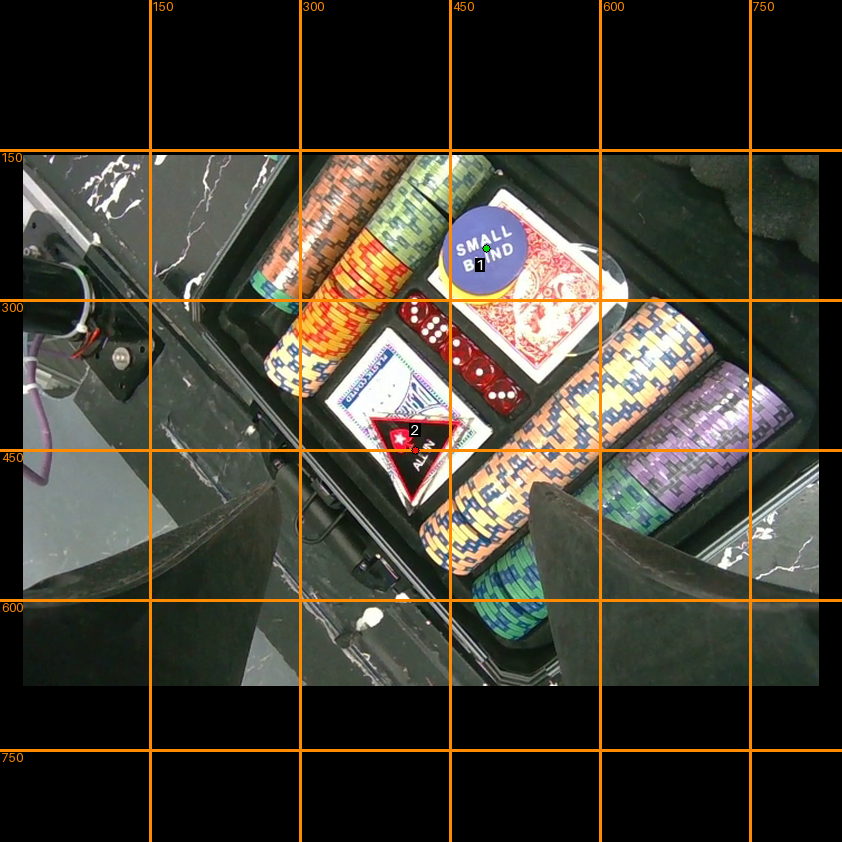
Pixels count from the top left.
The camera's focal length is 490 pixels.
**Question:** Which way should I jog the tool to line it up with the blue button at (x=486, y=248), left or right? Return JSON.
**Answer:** {"answer": "right"}

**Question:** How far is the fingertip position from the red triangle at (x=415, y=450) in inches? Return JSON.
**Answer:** {"answer_in": 5}

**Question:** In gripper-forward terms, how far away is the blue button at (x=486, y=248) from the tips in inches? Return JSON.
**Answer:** {"answer_in": 6}

